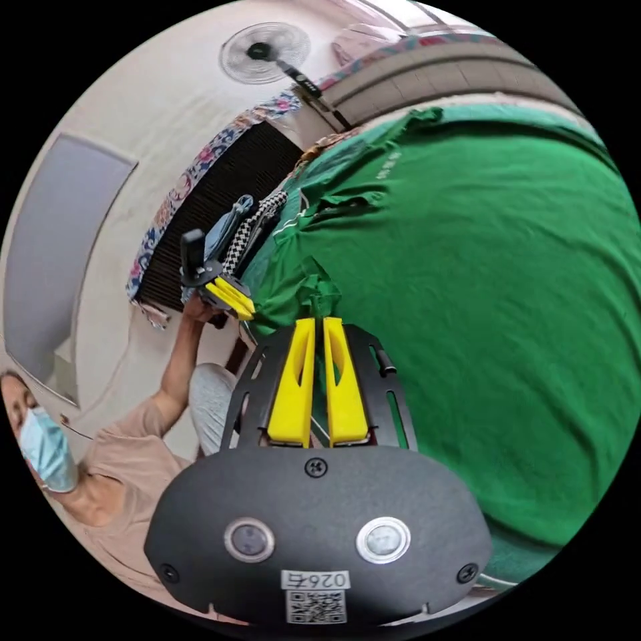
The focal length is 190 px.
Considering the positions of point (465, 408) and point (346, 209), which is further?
point (346, 209)

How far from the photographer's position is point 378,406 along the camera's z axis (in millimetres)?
68

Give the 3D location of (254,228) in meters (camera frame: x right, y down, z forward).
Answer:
(-0.264, -0.381, 0.658)

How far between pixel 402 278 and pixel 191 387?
0.536m

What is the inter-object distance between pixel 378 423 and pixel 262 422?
0.043 metres

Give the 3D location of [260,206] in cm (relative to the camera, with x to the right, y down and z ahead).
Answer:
(-24.3, -47.0, 64.2)

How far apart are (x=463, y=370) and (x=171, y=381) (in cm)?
60.4

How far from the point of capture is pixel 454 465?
4.21 inches

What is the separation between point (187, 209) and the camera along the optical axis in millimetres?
850

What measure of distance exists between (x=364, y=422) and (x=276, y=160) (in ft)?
5.012

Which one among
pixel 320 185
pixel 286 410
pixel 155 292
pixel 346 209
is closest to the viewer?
pixel 286 410

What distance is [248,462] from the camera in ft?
0.146

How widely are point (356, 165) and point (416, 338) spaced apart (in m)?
0.480

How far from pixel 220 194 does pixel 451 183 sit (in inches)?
49.55

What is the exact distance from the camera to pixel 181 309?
1.064m

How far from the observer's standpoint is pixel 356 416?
0.066 meters

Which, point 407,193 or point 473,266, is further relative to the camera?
point 407,193

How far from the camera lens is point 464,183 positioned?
0.178 meters

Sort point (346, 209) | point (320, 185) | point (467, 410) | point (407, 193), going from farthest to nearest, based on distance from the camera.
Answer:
point (320, 185)
point (346, 209)
point (407, 193)
point (467, 410)

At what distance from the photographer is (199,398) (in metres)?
0.396

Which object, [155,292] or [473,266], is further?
[155,292]

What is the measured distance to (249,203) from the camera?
60.0 centimetres

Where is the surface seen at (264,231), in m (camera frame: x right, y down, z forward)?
(-0.233, -0.377, 0.686)
